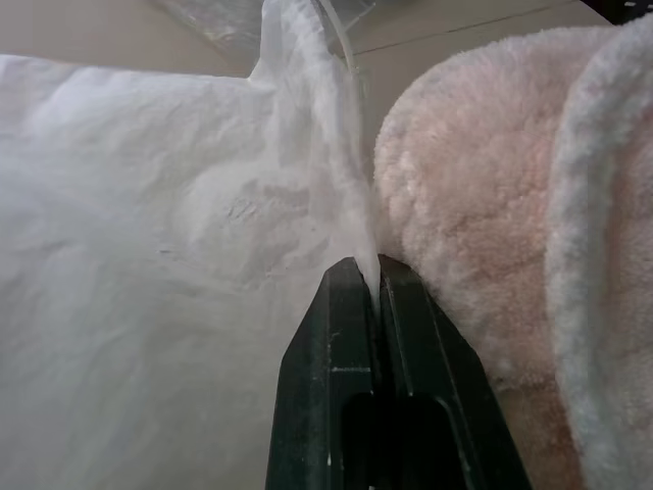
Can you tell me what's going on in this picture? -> A dark gripper has its jaws around the edge of a crinkled white sheet-like item, with a fluffy pink item beside it and a tiled surface behind.
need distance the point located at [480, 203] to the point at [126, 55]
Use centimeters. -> around 25.3 centimeters
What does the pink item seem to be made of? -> Soft, fluffy fabric
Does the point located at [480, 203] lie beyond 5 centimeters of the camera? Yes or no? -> yes
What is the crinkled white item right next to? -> It is next to the fuzzy pink item, which is on its right.
